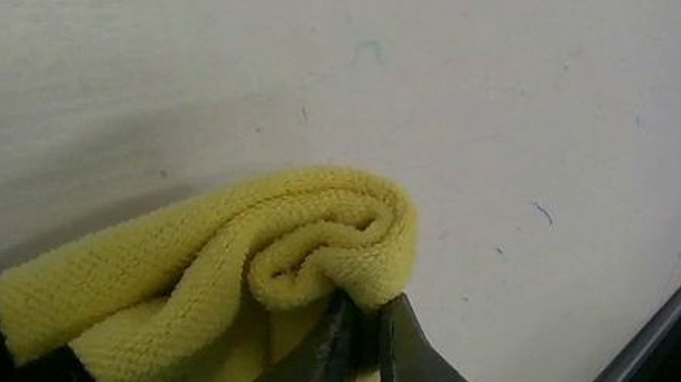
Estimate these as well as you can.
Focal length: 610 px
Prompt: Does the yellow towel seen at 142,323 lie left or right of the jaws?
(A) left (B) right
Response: A

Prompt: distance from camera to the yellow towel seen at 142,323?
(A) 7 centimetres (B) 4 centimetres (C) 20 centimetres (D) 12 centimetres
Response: D

